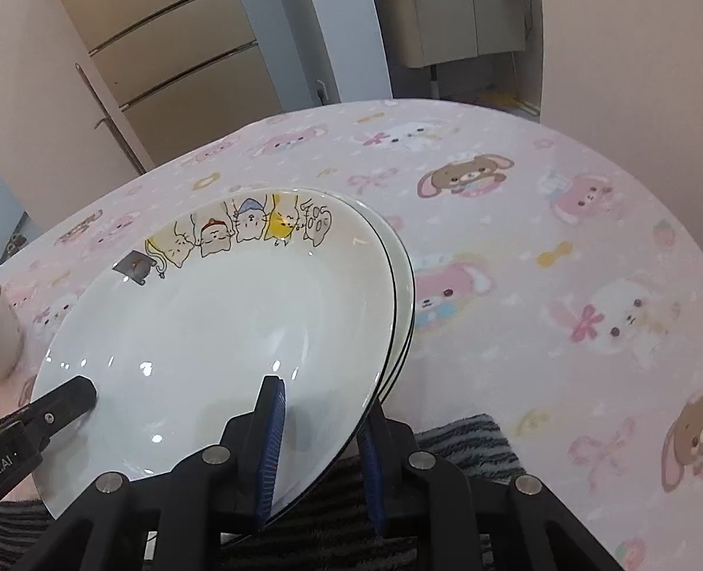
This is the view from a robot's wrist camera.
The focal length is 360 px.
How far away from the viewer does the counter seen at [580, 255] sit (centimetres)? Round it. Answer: I'd estimate 21 centimeters.
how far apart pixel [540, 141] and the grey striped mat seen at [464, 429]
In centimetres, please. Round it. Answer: Best guess: 30 centimeters.
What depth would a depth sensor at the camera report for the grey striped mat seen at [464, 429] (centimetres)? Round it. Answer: About 15 centimeters from the camera.
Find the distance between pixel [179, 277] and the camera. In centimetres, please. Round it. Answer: Roughly 21 centimeters from the viewpoint.
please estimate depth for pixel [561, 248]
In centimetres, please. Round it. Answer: 22 centimeters.
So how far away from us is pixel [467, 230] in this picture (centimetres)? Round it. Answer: About 24 centimeters from the camera.
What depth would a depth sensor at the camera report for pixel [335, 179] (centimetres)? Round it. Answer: The depth is 31 centimeters.
